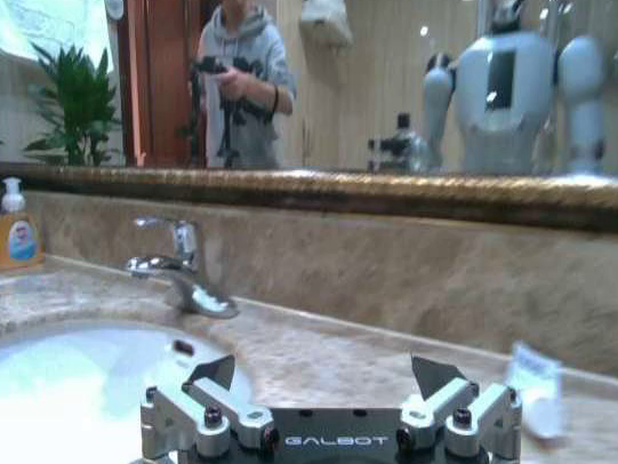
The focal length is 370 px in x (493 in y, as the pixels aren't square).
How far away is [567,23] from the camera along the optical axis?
6.294ft

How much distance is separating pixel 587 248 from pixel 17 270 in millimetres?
1095

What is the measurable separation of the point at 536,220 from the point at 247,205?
44.2 centimetres

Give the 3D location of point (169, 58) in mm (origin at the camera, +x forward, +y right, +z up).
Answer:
(2336, -874, 811)

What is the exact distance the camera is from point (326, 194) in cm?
57.9

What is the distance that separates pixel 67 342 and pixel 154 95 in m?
2.087

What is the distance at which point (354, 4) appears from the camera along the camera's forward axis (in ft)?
9.786

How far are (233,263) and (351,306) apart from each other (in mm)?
232

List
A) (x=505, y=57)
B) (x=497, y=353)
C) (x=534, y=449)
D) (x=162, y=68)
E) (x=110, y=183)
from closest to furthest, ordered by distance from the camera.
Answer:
(x=534, y=449), (x=497, y=353), (x=110, y=183), (x=505, y=57), (x=162, y=68)

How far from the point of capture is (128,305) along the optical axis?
66.2cm

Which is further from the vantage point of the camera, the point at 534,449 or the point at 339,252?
the point at 339,252

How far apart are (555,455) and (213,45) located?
5.715 feet

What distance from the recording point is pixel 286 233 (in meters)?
0.628

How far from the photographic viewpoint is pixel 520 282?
47.5cm

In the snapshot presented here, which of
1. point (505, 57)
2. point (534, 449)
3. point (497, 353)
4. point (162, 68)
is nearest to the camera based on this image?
point (534, 449)

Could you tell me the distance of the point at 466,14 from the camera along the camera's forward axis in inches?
104.24

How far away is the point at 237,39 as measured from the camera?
167.9cm

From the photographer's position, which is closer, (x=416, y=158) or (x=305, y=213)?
(x=305, y=213)

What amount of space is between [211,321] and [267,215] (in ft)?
0.533

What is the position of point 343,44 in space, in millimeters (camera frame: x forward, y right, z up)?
(2743, 248, 1025)

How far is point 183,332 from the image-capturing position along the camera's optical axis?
59.2cm

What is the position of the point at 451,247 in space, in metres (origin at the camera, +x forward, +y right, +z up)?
(0.510, 0.195, -0.016)

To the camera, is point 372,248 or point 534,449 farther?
point 372,248
